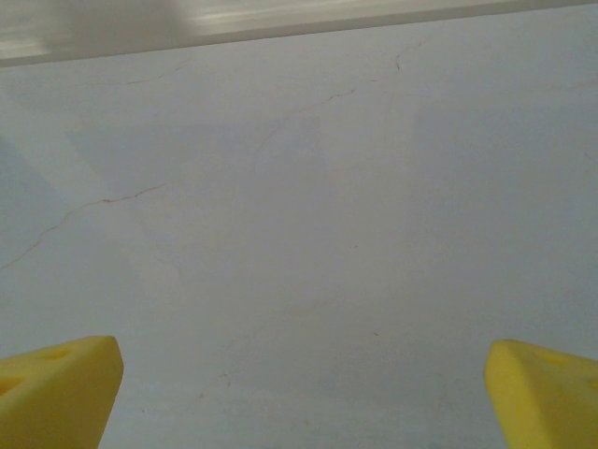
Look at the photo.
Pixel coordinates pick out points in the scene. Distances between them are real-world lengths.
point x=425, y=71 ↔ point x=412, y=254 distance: 17.9 cm
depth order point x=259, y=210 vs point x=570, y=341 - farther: Point x=259, y=210
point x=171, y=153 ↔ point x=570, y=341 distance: 26.8 cm
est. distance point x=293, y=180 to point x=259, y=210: 3.1 cm
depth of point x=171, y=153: 28.2 cm
